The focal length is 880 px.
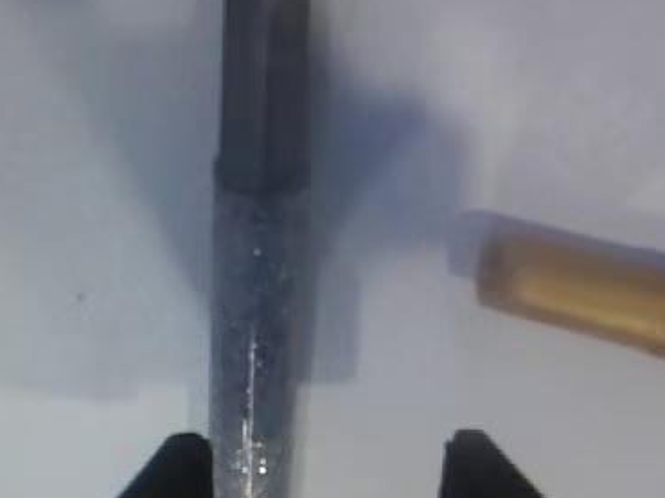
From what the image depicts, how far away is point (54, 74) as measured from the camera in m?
0.12

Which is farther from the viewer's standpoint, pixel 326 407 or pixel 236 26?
pixel 326 407

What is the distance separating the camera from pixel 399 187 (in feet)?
0.45

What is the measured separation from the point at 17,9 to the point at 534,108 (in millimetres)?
76

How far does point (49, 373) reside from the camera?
14.3 centimetres

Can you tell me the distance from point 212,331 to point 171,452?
3.4 cm

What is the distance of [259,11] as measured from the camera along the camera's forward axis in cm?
11.6

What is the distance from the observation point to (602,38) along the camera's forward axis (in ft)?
0.43

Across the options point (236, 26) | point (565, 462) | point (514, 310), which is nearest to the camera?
point (236, 26)

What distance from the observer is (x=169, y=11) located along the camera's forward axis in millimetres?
124

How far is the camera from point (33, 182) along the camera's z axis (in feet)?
0.43

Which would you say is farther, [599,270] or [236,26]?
[599,270]

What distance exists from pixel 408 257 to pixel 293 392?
29 millimetres

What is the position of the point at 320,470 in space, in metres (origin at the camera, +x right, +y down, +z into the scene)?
(-0.002, 0.039, 0.156)

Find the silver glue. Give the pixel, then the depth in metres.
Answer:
(254,401), 0.139 metres

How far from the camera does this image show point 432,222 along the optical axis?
0.457 feet

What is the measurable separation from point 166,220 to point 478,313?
0.175ft

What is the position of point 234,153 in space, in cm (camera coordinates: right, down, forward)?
(-1.4, -1.3, 12.3)
